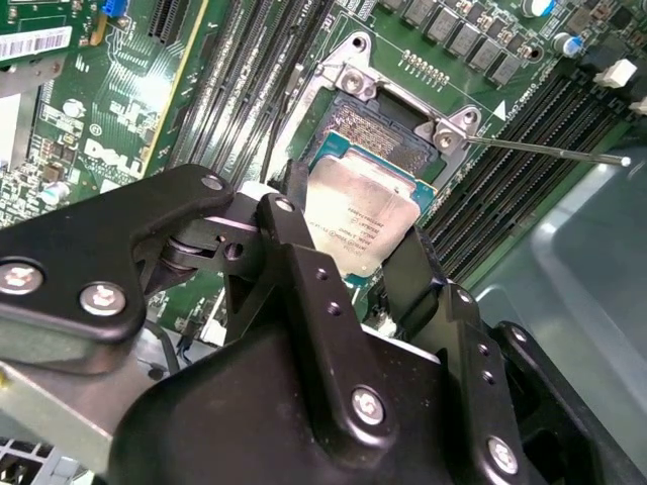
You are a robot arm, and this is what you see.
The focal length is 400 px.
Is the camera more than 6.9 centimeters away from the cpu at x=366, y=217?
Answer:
yes
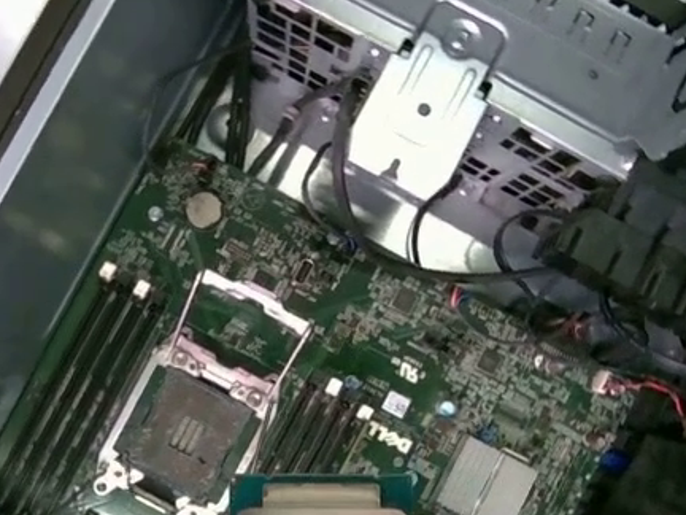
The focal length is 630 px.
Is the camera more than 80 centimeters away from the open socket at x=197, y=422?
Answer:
no
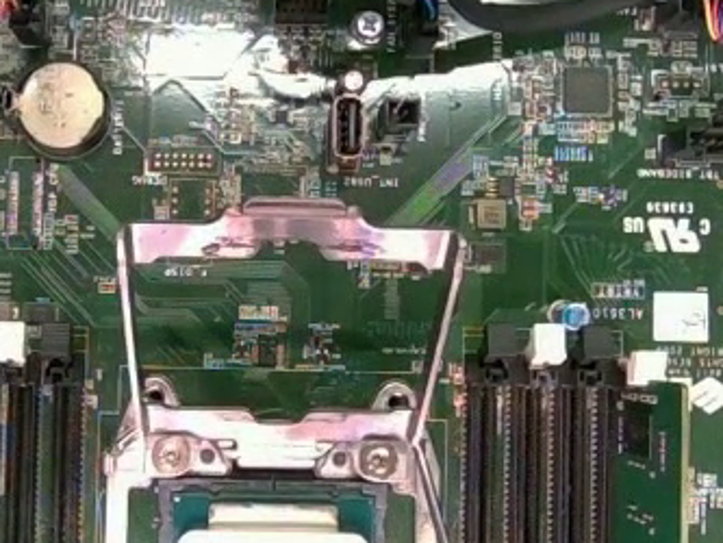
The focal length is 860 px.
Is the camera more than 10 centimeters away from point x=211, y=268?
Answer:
yes
